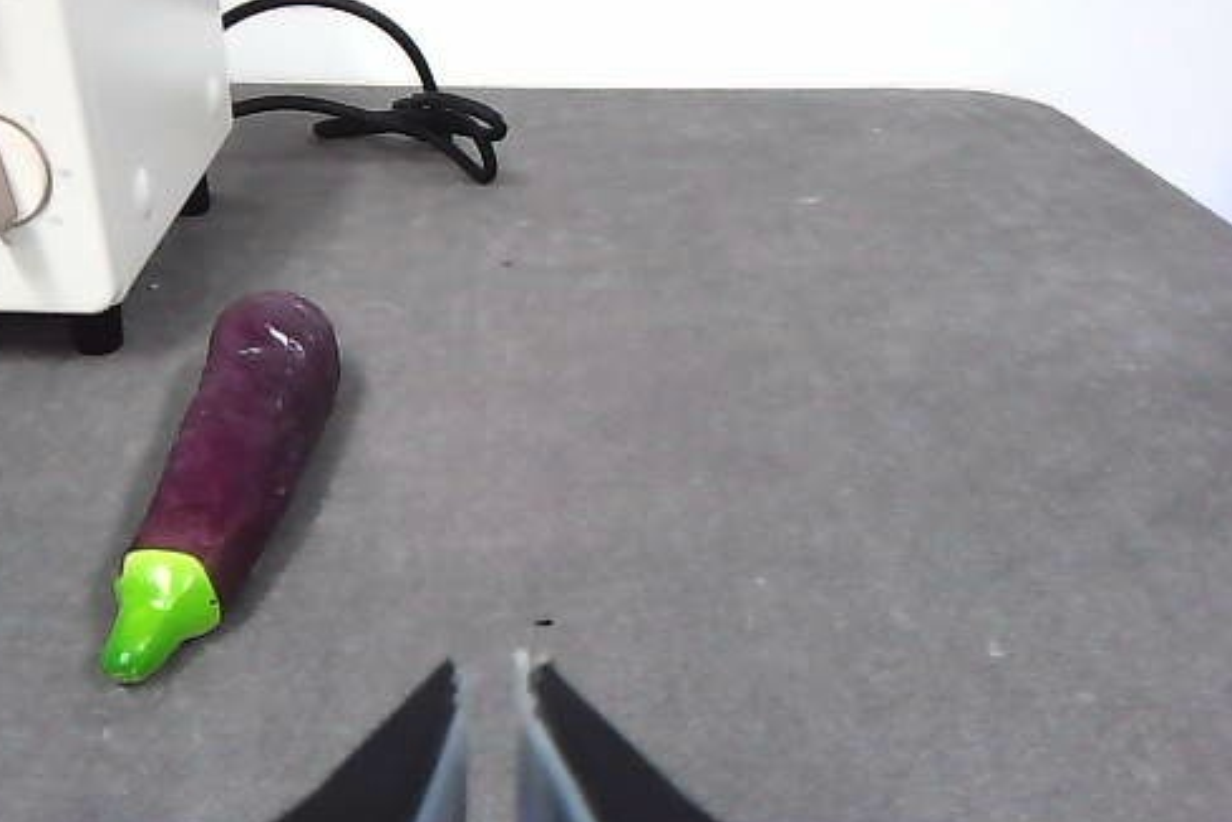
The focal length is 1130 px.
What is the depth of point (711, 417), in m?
0.408
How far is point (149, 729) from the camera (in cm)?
27.6
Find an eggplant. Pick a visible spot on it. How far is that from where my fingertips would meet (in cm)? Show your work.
Where the fingertips would meet: pixel (505, 686), depth ≈ 13.4 cm
Eggplant: pixel (230, 480), depth ≈ 31.4 cm
Ahead = object depth − fingertip depth = 31.4 − 13.4 = 18.0 cm
Right of the fingertips ≈ -7.6 cm
Down from the fingertips ≈ -2.2 cm
Total distance = √(ahead² + right² + down²) = √(18.0² + (-7.6)² + (-2.2)²) = 19.7 cm
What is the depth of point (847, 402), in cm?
41.9
